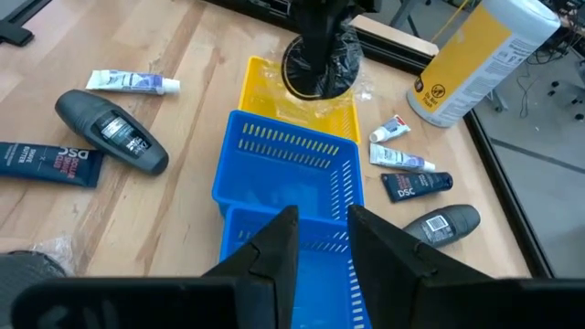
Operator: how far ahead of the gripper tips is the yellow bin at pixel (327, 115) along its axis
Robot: It's 13.5 in.
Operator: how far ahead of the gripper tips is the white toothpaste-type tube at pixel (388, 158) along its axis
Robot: It's 12.4 in.
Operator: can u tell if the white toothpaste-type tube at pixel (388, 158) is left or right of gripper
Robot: Going by the photo, right.
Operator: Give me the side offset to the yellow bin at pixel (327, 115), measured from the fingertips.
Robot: Roughly 1.5 in right for the yellow bin at pixel (327, 115).
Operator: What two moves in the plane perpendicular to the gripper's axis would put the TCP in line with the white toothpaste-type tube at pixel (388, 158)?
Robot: The in-plane displacement from the gripper axis to the white toothpaste-type tube at pixel (388, 158) amounts to 5.0 in right and 3.4 in down.
